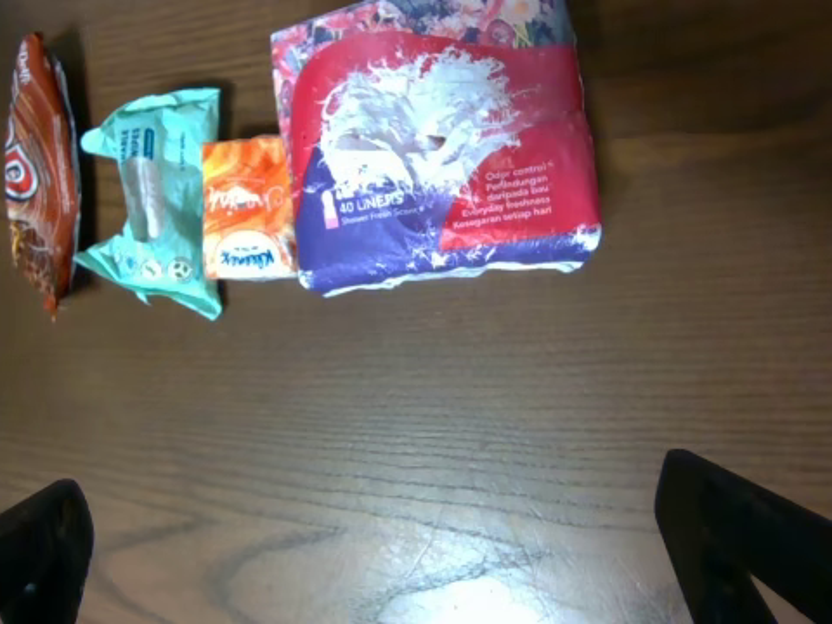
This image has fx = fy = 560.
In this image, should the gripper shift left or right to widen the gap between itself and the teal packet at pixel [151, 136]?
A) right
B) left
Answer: A) right
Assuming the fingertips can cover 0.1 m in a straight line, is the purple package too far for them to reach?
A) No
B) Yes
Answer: B) Yes
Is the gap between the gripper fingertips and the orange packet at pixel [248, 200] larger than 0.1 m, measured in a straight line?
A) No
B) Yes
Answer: B) Yes
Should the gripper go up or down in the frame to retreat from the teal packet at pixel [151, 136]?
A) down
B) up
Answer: A) down
